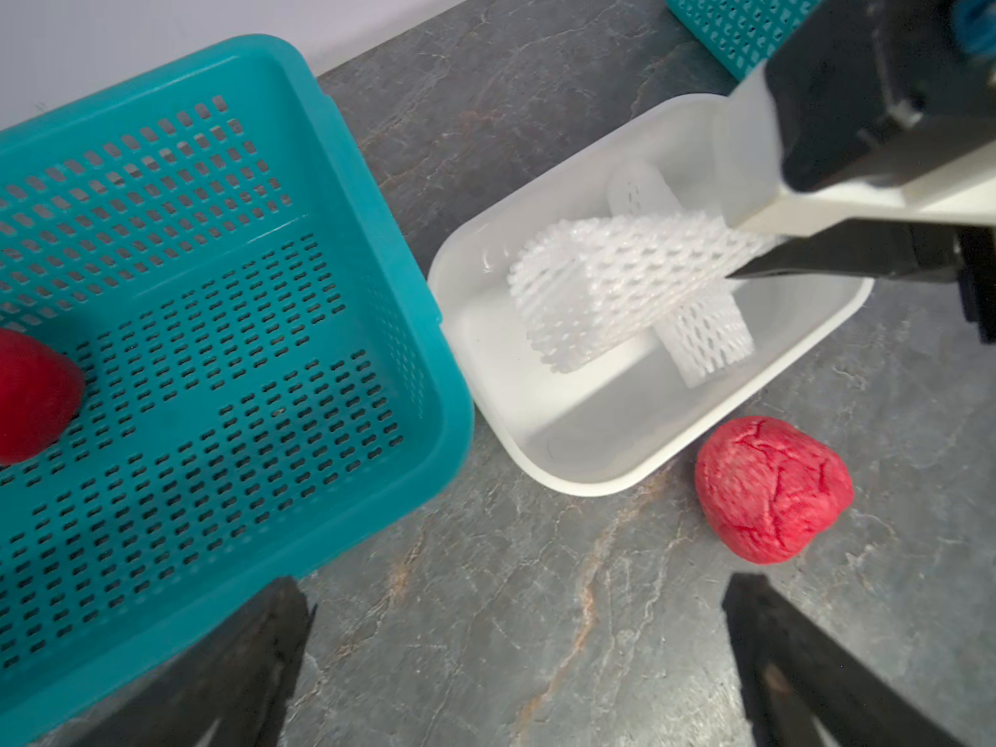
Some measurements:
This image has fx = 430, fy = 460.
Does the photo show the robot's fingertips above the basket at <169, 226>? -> no
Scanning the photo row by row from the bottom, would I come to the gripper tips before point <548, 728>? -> no
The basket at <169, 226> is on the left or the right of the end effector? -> left
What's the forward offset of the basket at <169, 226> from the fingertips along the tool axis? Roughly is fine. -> 9 in
